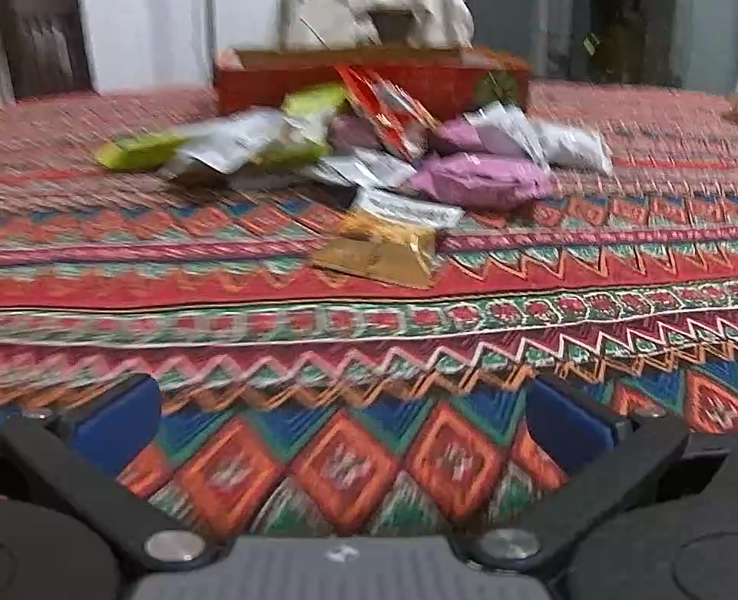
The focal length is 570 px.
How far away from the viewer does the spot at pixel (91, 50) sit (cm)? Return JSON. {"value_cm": 131.7}
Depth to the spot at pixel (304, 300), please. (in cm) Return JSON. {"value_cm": 26.5}
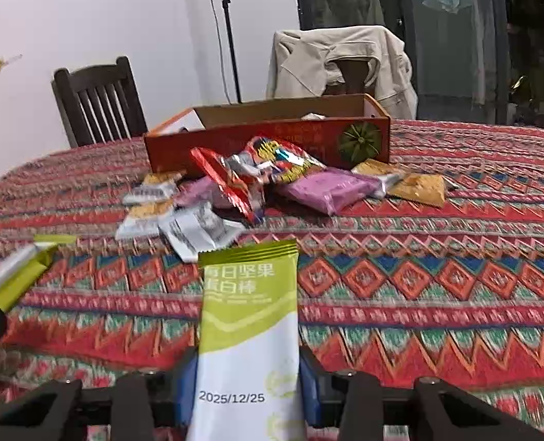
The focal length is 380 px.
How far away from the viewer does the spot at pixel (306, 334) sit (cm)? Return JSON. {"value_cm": 22.6}
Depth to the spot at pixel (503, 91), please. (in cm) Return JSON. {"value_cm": 183.9}
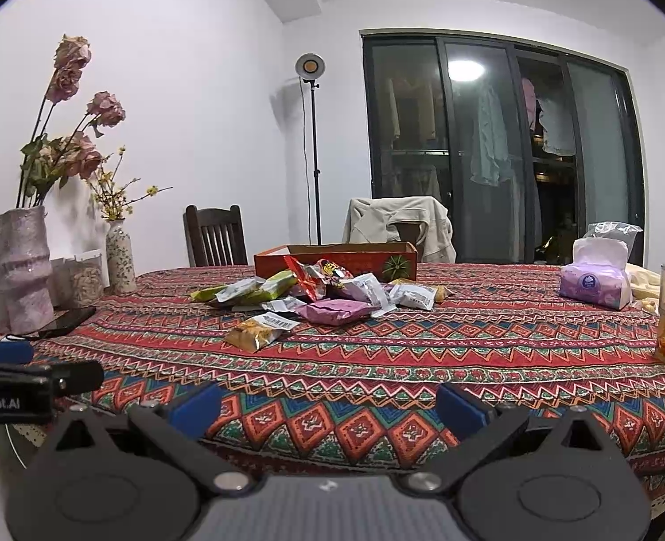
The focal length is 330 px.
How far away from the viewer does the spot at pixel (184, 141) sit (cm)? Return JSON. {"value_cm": 114.2}
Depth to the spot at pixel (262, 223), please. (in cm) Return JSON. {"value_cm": 188.8}
